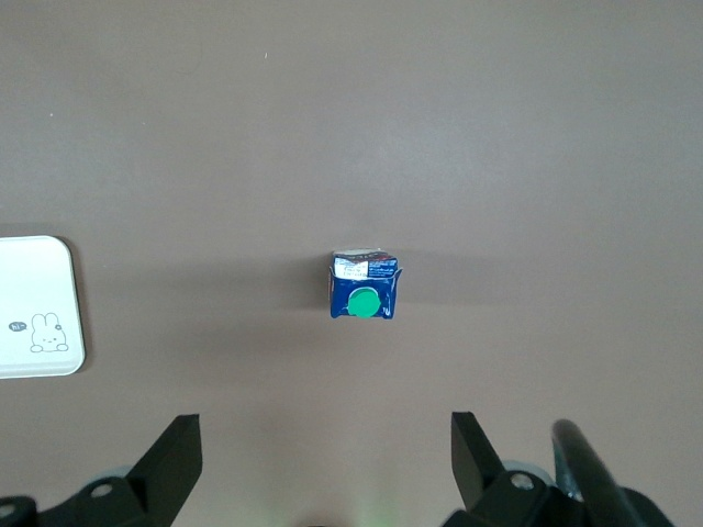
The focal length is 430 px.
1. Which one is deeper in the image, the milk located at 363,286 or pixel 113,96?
pixel 113,96
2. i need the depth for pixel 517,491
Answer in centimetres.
10.1
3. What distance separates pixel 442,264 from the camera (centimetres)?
64.8
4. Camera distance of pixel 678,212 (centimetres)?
63.5
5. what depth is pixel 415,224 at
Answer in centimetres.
63.9
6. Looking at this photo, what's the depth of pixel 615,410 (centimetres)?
68.2
